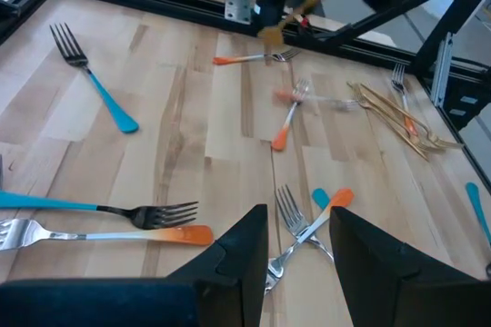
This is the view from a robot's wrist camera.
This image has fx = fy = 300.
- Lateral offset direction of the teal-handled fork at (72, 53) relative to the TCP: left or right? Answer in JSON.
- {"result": "left"}
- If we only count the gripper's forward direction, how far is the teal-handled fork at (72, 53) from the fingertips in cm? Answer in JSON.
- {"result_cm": 32.9}
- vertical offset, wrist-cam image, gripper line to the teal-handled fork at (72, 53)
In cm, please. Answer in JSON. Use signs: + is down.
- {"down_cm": -6.5}
